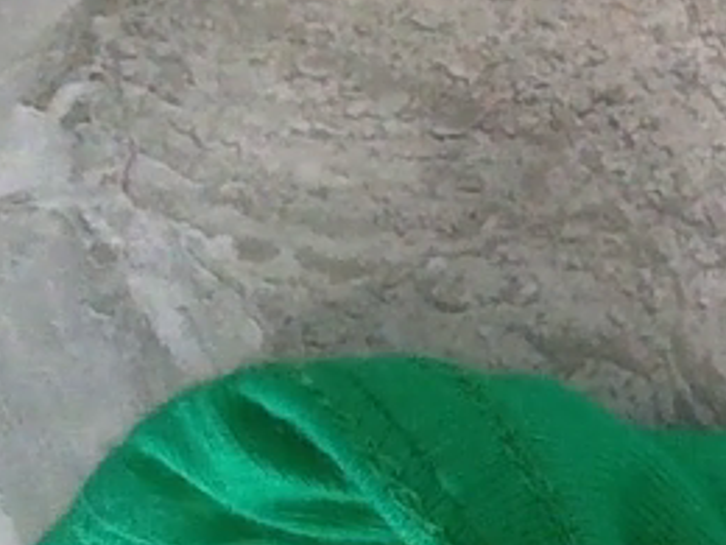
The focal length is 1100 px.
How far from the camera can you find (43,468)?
12.5cm

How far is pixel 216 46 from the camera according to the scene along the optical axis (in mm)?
118

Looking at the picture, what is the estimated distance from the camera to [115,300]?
0.12 metres

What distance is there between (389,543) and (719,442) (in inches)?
1.38

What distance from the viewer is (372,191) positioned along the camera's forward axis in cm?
11.6

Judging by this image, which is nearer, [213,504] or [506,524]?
[506,524]

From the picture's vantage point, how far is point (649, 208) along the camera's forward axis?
11.1 cm

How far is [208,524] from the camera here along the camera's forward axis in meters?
0.11

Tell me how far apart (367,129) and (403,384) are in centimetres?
3.0

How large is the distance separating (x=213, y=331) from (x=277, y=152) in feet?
0.07

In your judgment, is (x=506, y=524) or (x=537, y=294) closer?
(x=506, y=524)

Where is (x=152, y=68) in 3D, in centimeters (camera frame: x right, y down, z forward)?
(-2.1, -2.1, 11.9)

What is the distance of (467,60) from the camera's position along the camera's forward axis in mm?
113

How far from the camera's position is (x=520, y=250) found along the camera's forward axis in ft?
0.38

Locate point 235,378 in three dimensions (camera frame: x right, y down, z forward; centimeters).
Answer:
(-1.2, 1.0, 10.9)

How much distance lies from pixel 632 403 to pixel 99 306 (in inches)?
2.24

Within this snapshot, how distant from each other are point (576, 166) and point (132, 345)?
50mm

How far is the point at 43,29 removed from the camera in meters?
0.12

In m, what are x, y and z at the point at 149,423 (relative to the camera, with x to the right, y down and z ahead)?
(-0.021, 0.015, 0.117)
